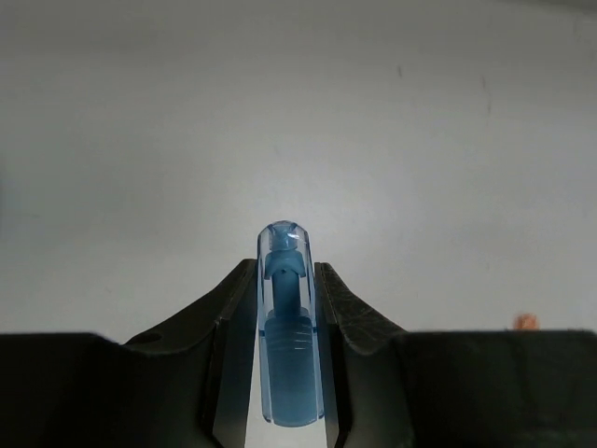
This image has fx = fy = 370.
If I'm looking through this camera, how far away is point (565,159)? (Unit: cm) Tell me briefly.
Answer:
I'd estimate 42.8 centimetres.
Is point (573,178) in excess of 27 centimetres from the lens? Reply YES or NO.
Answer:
YES
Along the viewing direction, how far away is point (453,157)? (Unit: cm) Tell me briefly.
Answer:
Roughly 38.9 centimetres from the viewpoint.
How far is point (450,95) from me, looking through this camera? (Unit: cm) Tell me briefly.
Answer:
Looks like 40.1 centimetres.
